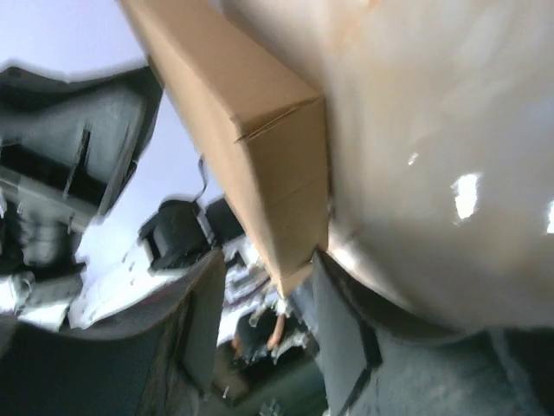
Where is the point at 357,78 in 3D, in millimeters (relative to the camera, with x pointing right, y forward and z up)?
(17, 69, 27)

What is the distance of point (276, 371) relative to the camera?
4796 millimetres

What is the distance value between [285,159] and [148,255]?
0.380 meters

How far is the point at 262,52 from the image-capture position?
10.4cm

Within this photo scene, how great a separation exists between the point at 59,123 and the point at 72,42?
48.3 cm

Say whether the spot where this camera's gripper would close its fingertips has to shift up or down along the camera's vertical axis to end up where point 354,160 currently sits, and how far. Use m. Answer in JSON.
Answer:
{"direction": "up", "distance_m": 0.034}

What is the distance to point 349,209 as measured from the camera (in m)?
0.118

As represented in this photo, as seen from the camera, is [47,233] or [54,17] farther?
[54,17]

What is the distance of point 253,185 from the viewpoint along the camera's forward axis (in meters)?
0.100

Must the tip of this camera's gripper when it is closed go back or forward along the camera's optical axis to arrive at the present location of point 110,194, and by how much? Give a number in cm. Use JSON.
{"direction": "forward", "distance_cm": 6.0}

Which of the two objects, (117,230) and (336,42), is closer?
(336,42)

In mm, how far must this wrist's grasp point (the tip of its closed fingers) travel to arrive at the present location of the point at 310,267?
22

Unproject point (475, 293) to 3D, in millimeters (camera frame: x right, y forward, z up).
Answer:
(41, 69, -17)

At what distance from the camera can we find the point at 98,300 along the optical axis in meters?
0.469

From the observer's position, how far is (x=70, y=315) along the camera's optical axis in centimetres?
48.9

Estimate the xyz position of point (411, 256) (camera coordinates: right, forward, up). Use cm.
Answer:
(3.6, 9.0, -1.2)

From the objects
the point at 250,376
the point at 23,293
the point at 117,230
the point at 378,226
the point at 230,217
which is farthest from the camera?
the point at 250,376

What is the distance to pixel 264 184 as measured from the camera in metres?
0.100

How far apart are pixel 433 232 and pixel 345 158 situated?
3.4cm

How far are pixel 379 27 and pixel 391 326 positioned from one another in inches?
2.28

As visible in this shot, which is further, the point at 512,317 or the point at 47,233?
the point at 47,233

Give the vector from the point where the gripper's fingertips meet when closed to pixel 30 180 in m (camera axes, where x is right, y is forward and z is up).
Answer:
(-0.141, 0.048, 0.038)

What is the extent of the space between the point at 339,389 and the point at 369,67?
81 millimetres

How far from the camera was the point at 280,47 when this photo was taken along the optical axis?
0.100 meters

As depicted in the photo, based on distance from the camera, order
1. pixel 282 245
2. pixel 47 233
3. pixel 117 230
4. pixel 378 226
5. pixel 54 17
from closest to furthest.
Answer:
pixel 378 226
pixel 282 245
pixel 47 233
pixel 54 17
pixel 117 230

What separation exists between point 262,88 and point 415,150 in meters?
0.045

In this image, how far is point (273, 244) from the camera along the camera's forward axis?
12.7 centimetres
